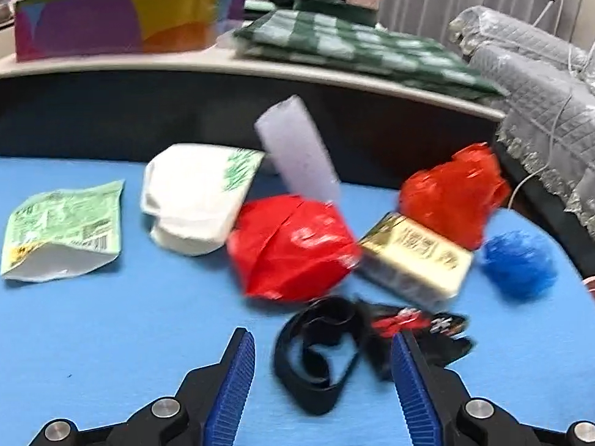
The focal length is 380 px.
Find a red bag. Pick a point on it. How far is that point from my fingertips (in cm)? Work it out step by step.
Where the fingertips would meet: at (324, 340), depth ≈ 13.1 cm
Red bag: at (291, 248), depth ≈ 22.2 cm
Forward = object depth - fingertip depth = 22.2 - 13.1 = 9.1 cm
Right of the fingertips ≈ -1.9 cm
Down from the fingertips ≈ -3.2 cm
Total distance = √(forward² + right² + down²) = √(9.1² + (-1.9)² + (-3.2)²) = 9.8 cm
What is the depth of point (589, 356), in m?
0.226
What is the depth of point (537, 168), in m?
0.969
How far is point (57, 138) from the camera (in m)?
0.305
